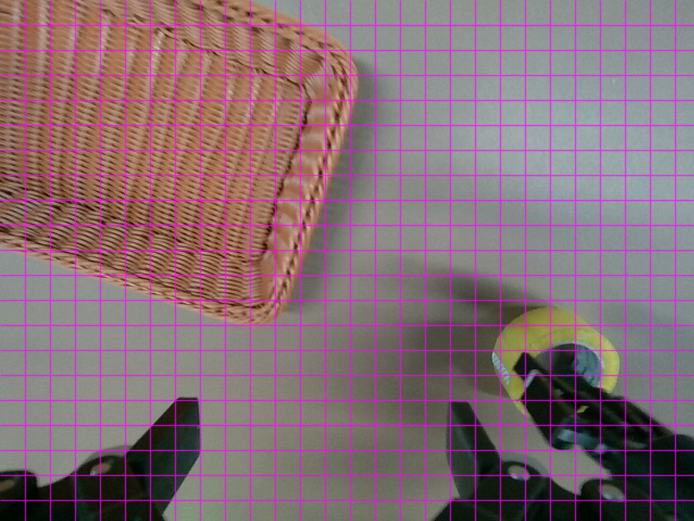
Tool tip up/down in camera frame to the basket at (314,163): up
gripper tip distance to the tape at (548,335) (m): 0.312
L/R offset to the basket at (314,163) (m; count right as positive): -0.019
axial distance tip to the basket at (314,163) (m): 0.183
